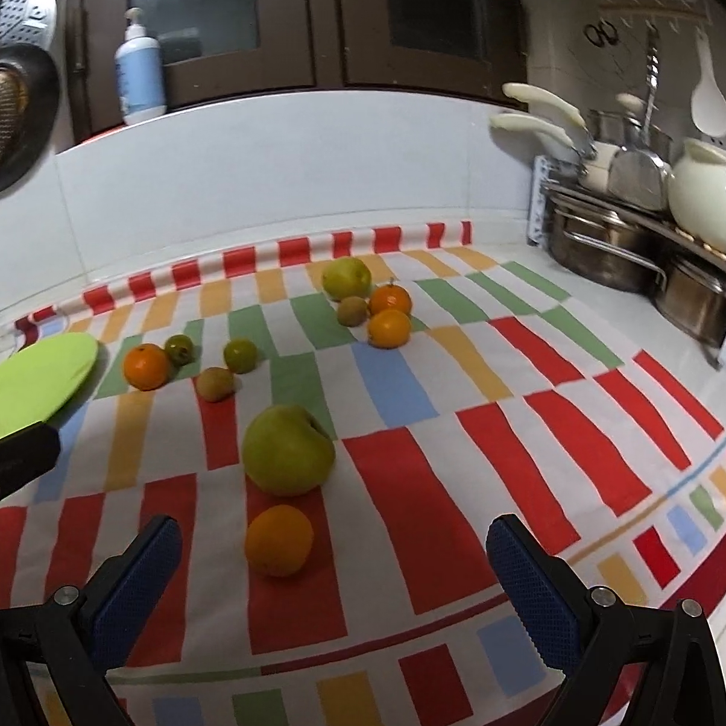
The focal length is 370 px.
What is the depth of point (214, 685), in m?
0.123
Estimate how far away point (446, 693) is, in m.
0.116
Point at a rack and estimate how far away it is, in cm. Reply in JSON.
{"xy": [631, 257], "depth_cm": 35.2}
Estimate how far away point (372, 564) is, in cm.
16.9
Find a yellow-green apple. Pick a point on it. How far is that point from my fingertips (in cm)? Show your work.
Where the fingertips would meet: at (337, 508), depth ≈ 12.9 cm
Yellow-green apple: at (346, 278), depth ≈ 35.9 cm
Forward = object depth - fingertip depth = 35.9 - 12.9 = 23.0 cm
Right of the fingertips ≈ 1.1 cm
Down from the fingertips ≈ -16.5 cm
Distance = √(forward² + right² + down²) = √(23.0² + 1.1² + (-16.5)²) = 28.3 cm
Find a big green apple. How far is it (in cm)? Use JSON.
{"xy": [289, 451], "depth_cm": 18.0}
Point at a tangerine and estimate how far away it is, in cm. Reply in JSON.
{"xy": [146, 366], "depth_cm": 27.7}
